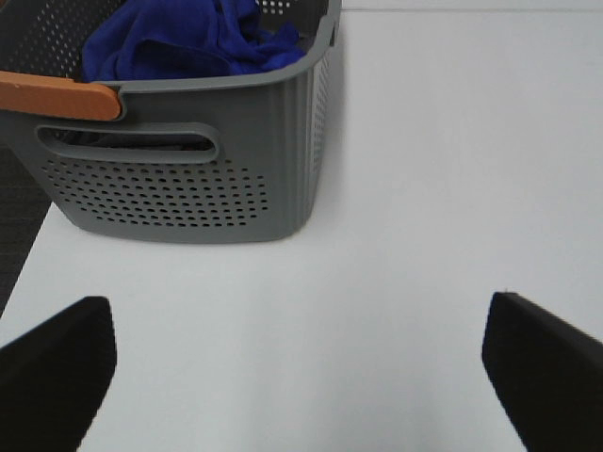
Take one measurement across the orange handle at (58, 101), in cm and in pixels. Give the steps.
Physical size ≈ 2.5 cm
Edge pixels: (57, 117), (62, 77)
Size in pixels = sqrt((62 - 57)^2 + (117 - 77)^2) = 40 px
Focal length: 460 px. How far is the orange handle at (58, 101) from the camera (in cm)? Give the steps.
Depth = focal length * physical size / size in pixels = 460 * 2.5 / 40 = 28.8 cm
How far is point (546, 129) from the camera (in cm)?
50.8
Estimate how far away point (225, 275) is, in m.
0.404
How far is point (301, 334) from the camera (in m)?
0.369
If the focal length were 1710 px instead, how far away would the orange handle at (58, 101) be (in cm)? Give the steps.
Depth = focal length * physical size / size in pixels = 1710 * 2.5 / 40 = 106.9 cm
